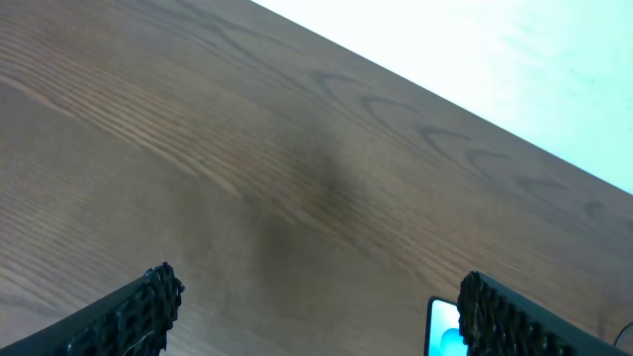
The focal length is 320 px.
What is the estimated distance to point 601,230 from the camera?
0.55 meters

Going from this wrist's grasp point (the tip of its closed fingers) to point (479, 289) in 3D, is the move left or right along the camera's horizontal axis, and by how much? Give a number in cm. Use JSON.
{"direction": "right", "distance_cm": 4.7}

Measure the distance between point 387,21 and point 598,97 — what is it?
0.35 meters

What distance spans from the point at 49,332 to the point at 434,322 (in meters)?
0.41

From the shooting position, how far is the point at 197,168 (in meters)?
0.40

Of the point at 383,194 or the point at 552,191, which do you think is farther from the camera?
the point at 552,191

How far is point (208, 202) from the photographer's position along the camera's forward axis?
1.263ft

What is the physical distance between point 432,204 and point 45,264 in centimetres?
46.8

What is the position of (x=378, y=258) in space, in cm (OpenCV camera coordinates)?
(7.7, 10.2, 41.2)

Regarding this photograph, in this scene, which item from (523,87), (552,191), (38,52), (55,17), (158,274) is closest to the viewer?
(158,274)

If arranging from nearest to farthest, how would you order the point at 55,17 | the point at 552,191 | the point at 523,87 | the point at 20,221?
the point at 20,221 → the point at 55,17 → the point at 523,87 → the point at 552,191

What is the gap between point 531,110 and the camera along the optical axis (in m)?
0.55

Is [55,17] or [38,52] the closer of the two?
[38,52]

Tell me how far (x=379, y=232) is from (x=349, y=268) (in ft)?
0.22

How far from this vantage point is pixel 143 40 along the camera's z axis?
1.549ft

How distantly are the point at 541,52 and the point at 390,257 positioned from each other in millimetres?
382

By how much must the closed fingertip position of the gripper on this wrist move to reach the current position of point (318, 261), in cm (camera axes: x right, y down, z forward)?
(0.2, 6.6, 29.3)

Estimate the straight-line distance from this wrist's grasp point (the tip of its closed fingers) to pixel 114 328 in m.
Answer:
0.05

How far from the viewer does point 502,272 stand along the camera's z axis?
0.45 meters

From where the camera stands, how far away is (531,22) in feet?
1.47

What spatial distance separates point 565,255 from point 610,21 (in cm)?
33.8

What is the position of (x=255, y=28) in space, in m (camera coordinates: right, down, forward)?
(-0.107, -0.257, 0.547)

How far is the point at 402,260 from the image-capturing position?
41.9 cm

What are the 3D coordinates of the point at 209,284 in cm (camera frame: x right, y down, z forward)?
(-11.7, 11.3, 34.4)

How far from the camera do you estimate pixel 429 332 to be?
38.3 centimetres

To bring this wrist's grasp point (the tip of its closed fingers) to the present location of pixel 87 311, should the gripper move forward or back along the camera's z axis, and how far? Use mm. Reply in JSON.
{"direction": "back", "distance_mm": 26}

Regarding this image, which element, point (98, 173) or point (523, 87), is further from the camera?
point (523, 87)
